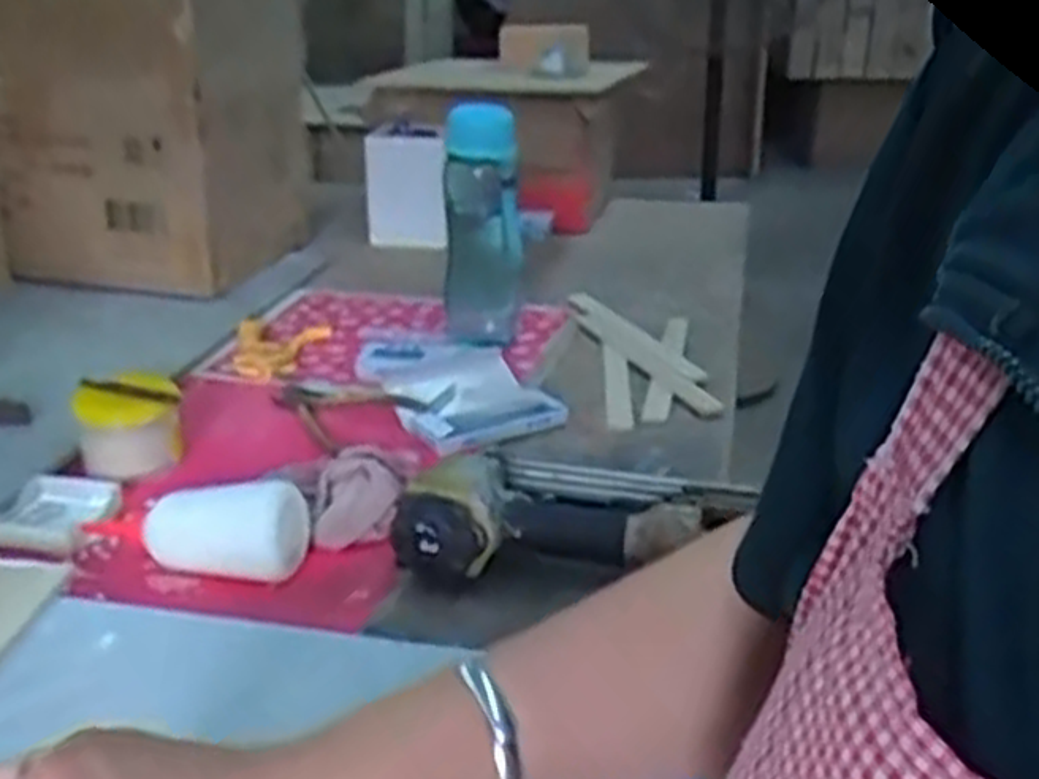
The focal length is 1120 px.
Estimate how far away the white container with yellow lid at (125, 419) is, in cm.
88.0
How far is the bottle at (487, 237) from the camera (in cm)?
112.1
